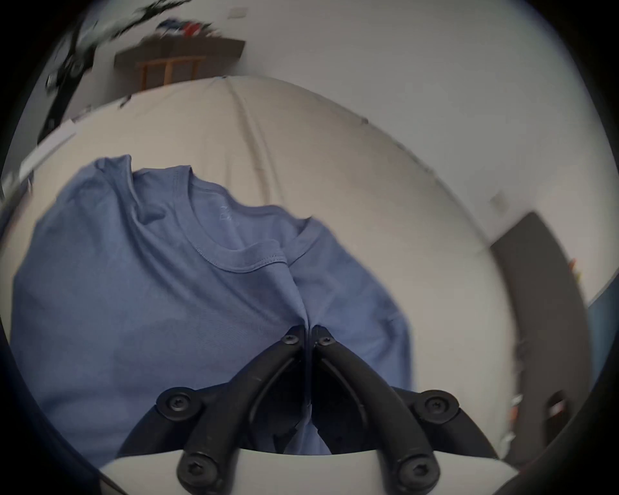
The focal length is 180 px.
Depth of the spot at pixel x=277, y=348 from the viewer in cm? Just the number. 8.0
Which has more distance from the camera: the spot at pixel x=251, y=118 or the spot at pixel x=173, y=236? spot at pixel x=251, y=118
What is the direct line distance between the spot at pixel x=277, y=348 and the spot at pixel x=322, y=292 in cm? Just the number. 8.3
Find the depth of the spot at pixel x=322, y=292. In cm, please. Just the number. 15.8
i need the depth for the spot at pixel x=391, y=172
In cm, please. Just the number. 43.9
